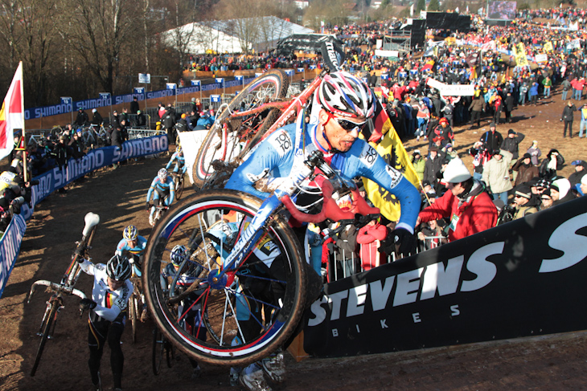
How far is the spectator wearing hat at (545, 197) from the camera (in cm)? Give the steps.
Endpoints: (547, 188), (545, 208)
True size ≈ 32.9 cm
Apparent size = √((547 - 545)² + (208 - 188)²) = 20 px
Focal length ≈ 470 px
Depth = focal length · true size / apparent size = 470 · 32.9 / 20 = 773.1 cm
